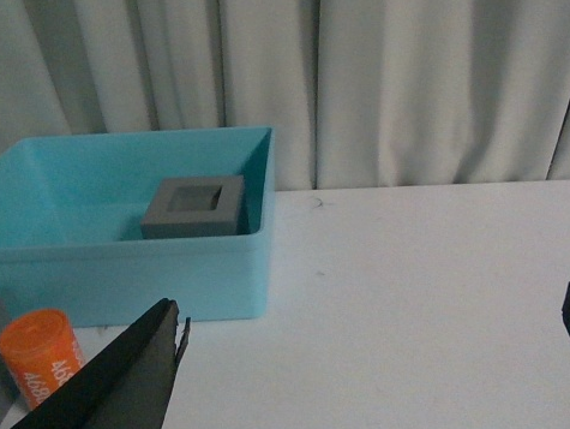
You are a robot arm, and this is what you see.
**What's the z-distance of the spot at pixel (343, 388) from the camera in mm?**
387 mm.

**How far does the spot at pixel (255, 418) lie from the point of view of this shot in mm?**
371 mm.

**Tell me how far into the scene the spot at pixel (180, 166) sits, measured from the camera. [mm]**
618 mm.

